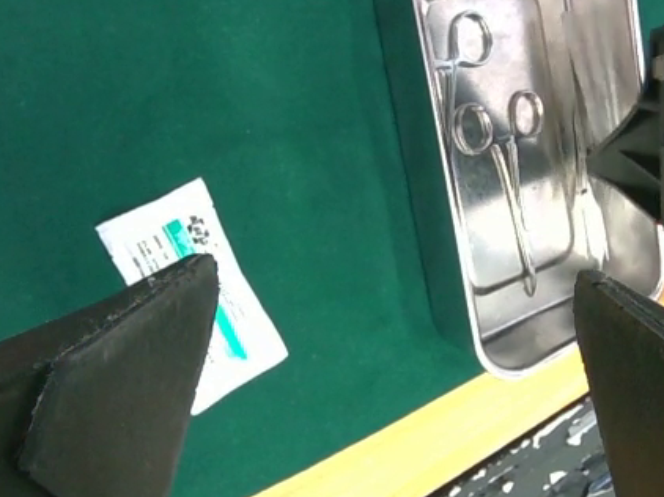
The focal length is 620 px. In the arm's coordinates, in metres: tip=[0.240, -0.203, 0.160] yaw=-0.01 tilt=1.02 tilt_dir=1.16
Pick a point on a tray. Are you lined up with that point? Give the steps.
Tray: pixel (505, 3)
Where the gripper would land if lowered straight down: (217, 245)
Gap right in the picture ≈ 0.165 m
Gap up in the picture ≈ 0.142 m
Picture right, in the arm's axes = (cos(yaw), sin(yaw)) = (cos(-0.01), sin(-0.01)) = (1.000, -0.010)
Picture up, in the arm's axes = (-sin(yaw), cos(yaw)) = (0.010, 1.000)
Move = gap right × picture right + gap up × picture up = 0.165 × (1.000, -0.010) + 0.142 × (0.010, 1.000) = (0.166, 0.140) m
Goal = tip + move = (0.240, -0.203) + (0.166, 0.140) = (0.406, -0.063) m
Distance to move = √(0.166² + 0.140²) = 0.217 m
Lined up (within 0.02 m)? 0.217 ≥ 0.02, so no
